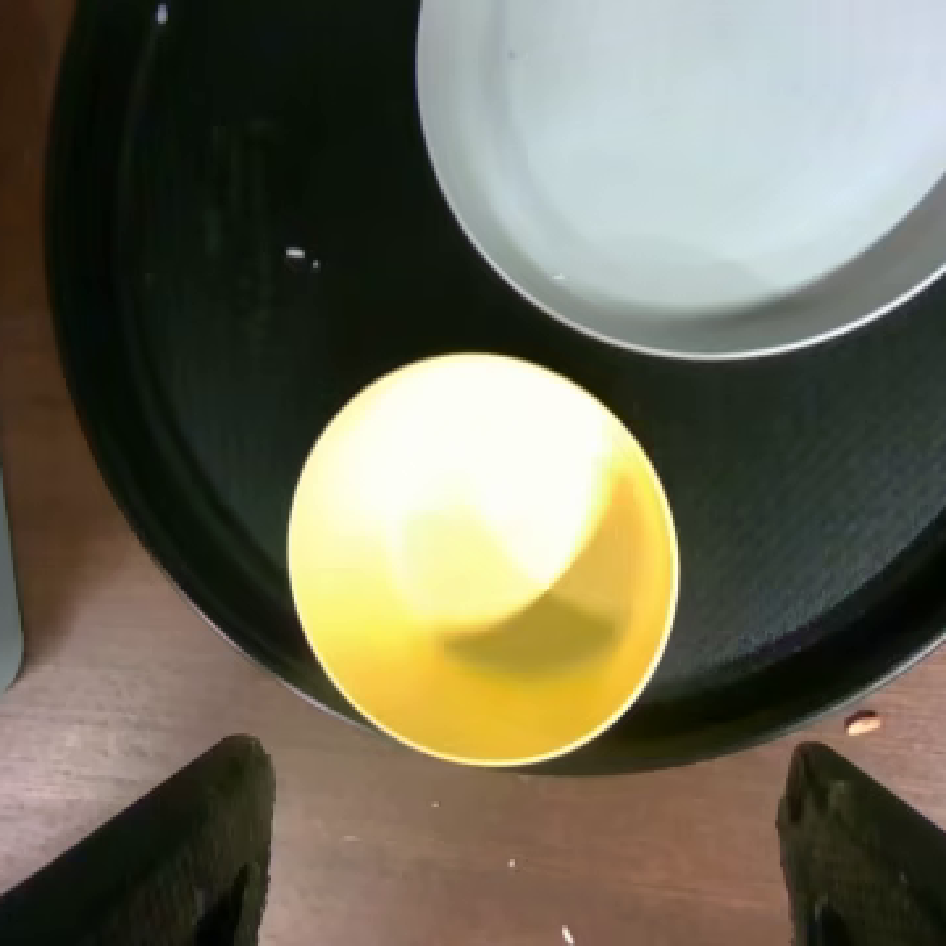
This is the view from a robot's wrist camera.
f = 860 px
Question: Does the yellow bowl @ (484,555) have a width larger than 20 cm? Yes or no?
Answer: no

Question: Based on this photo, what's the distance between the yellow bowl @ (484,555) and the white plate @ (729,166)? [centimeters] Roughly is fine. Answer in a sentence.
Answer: A straight line from the yellow bowl @ (484,555) to the white plate @ (729,166) would be 15 cm long.

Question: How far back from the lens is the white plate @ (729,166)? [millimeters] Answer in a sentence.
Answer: From the lens, the white plate @ (729,166) is about 266 mm away.

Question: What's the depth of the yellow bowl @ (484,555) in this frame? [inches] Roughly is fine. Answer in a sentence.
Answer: The depth of the yellow bowl @ (484,555) is 11 in.

